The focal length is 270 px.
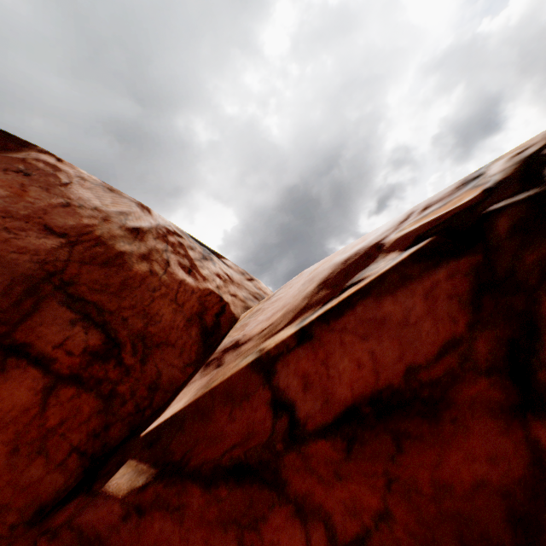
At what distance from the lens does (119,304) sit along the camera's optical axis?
5520 millimetres

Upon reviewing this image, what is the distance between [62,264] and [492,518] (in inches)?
254

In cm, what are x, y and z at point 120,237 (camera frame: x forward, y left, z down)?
(632, 352, -82)

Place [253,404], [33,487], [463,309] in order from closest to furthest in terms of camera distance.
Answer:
[463,309]
[253,404]
[33,487]

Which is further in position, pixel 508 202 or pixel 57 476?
pixel 57 476

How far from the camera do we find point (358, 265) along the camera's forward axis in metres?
4.37

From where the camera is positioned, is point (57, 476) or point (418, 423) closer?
point (418, 423)

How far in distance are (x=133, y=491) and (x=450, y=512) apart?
11.5 feet

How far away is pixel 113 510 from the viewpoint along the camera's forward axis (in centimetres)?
335

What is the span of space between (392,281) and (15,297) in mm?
5607

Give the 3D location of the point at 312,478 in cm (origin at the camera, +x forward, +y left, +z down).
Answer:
(277, -40, 208)

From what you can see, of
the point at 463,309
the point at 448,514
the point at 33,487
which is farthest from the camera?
the point at 33,487

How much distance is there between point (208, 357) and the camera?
6.23 meters

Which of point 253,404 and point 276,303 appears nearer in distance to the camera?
point 253,404

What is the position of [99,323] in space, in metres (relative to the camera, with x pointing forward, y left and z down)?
(5.12, 3.25, 0.95)

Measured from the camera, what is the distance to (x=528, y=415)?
2182 mm

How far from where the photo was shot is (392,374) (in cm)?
282

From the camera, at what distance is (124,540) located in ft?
10.4

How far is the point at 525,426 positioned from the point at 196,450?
3.52 m

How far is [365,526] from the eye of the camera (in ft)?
7.83

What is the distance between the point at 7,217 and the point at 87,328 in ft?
8.42

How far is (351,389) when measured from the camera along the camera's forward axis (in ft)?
9.74

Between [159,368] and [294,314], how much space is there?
3.06 m
